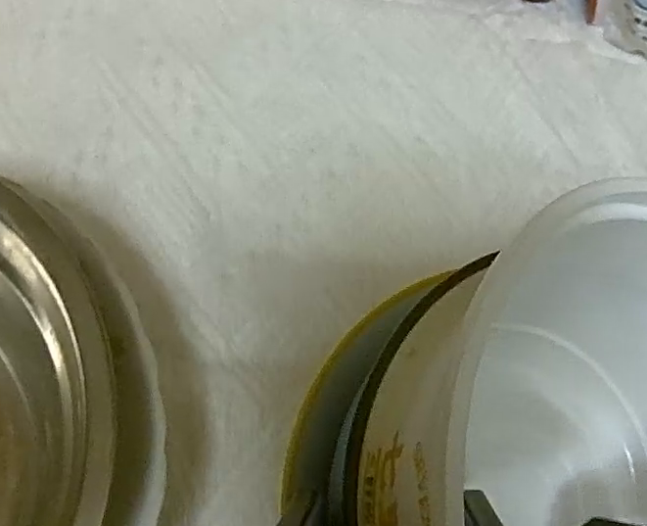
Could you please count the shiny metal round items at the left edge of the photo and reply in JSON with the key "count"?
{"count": 1}
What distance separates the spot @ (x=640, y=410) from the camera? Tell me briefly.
It's roughly 178 mm from the lens.
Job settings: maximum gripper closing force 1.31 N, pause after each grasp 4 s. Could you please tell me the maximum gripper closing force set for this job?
The maximum gripper closing force is 1.31 N.
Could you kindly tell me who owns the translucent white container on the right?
Can't tell from the photo.
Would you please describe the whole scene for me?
A pale, slightly wrinkled surface fills most of the view, with a round metal item partly visible at the left edge. On the right, a translucent white container sits in front of other curved items, one with a dark rim and one with a yellow rim. Dark gripper parts show along the bottom edge, and a few small items are cut off at the top right.
